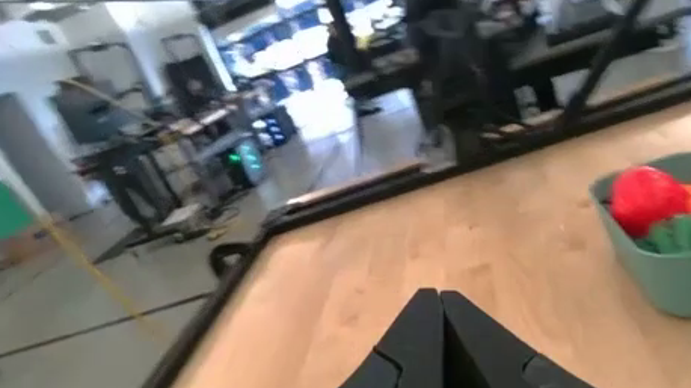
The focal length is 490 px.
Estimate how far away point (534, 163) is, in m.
0.703
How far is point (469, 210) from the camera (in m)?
0.641
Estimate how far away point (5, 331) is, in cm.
416.7
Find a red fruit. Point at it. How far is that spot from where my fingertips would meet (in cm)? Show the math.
Where the fingertips would meet: pixel (444, 316), depth ≈ 11.0 cm
Red fruit: pixel (648, 195), depth ≈ 37.2 cm
Forward = object depth - fingertip depth = 37.2 - 11.0 = 26.2 cm
Right of the fingertips ≈ 18.0 cm
Down from the fingertips ≈ -4.6 cm
Distance = sqrt(forward^2 + right^2 + down^2) = sqrt(26.2^2 + 18.0^2 + (-4.6)^2) = 32.1 cm
